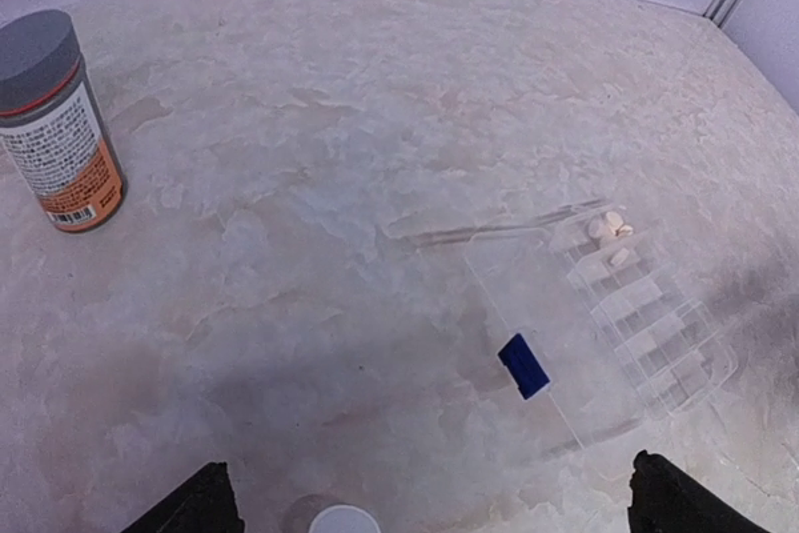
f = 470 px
Q1. Sweeping your eyes across from the right edge, would the grey-capped orange-labelled bottle at pixel column 55, row 137 be seen after or before the midpoint?
A1. after

Q2. If you guide a person facing the camera toward the grey-capped orange-labelled bottle at pixel column 55, row 137 by clock directions, with 12 straight ahead, is it closer to 9 o'clock or 3 o'clock?
A2. 3 o'clock

